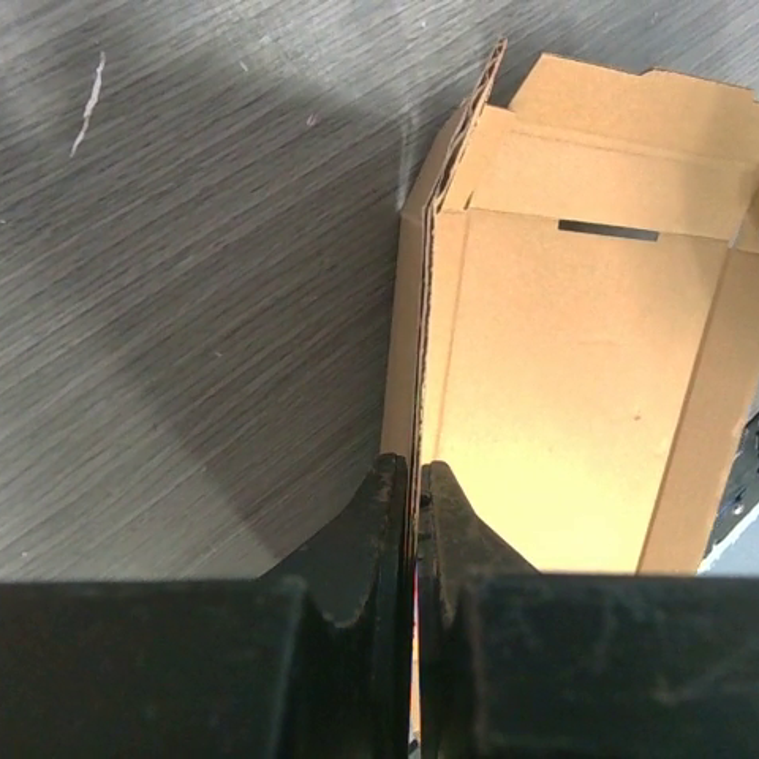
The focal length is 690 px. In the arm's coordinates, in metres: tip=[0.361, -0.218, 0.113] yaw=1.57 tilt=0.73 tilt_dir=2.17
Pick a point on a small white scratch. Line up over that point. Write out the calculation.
Small white scratch: pixel (95, 94)
Spot straight below the gripper: (232, 326)
Error right in the picture ≈ -0.028 m
Error up in the picture ≈ 0.071 m
Picture right, in the arm's axes = (cos(yaw), sin(yaw)) = (cos(1.57), sin(1.57)) = (0.001, 1.000)
Picture up, in the arm's axes = (-sin(yaw), cos(yaw)) = (-1.000, 0.001)
Move = error right * picture right + error up * picture up = -0.028 * (0.001, 1.000) + 0.071 * (-1.000, 0.001) = (-0.071, -0.028) m
New position = tip + move = (0.361, -0.218) + (-0.071, -0.028) = (0.290, -0.246) m
Length of the move = sqrt((-0.071)^2 + (-0.028)^2) = 0.076 m
Lined up before the move (within 0.02 m)? 0.076 >= 0.02, so no
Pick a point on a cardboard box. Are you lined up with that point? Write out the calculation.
Cardboard box: pixel (593, 275)
Spot straight below the gripper: (232, 326)
Error right in the picture ≈ 0.155 m
Error up in the picture ≈ -0.009 m (measured parallel to the ground, though from here the point appears above the landing spot)
Picture right, in the arm's axes = (cos(yaw), sin(yaw)) = (cos(1.57), sin(1.57)) = (0.001, 1.000)
Picture up, in the arm's axes = (-sin(yaw), cos(yaw)) = (-1.000, 0.001)
Move = error right * picture right + error up * picture up = 0.155 * (0.001, 1.000) + (-0.009) * (-1.000, 0.001) = (0.009, 0.155) m
New position = tip + move = (0.361, -0.218) + (0.009, 0.155) = (0.370, -0.063) m
Length of the move = sqrt(0.009^2 + 0.155^2) = 0.155 m
Lined up (within 0.02 m)? 0.155 >= 0.02, so no
